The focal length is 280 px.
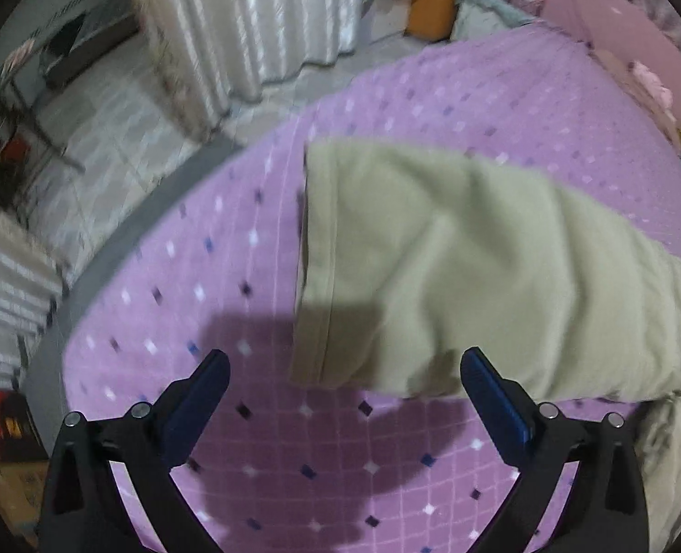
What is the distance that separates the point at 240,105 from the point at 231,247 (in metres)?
1.059

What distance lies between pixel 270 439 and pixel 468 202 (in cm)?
20.4

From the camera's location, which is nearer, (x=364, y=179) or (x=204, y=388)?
(x=204, y=388)

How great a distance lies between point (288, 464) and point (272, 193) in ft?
0.587

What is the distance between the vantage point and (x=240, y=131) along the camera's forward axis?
898 millimetres

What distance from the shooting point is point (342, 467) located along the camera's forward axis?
0.437 ft

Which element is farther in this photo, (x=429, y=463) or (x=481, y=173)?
(x=481, y=173)

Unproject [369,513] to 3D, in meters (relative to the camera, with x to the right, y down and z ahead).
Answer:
(0.016, 0.139, 0.121)

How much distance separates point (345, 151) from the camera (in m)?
0.204

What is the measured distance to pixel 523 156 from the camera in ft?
0.700

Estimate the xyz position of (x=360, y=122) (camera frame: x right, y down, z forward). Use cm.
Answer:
(1.7, -13.6, 22.3)

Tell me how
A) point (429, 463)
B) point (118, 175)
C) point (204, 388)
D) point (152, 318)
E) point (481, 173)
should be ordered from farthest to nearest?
point (118, 175) → point (481, 173) → point (152, 318) → point (429, 463) → point (204, 388)

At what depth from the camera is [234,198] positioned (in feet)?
0.642

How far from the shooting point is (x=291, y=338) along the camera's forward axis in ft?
0.526

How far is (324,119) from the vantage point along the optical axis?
0.225 metres

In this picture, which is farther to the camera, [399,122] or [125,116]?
[125,116]

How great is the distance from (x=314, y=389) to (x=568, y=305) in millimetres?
193

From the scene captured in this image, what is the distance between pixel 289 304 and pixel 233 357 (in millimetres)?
47

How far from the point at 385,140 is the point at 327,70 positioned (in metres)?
1.151

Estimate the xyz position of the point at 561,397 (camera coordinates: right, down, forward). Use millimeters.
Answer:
(152, 84, 138)

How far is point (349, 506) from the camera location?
124 millimetres

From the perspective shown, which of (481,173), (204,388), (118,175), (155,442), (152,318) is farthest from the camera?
(118,175)

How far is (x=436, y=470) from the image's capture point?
0.428ft
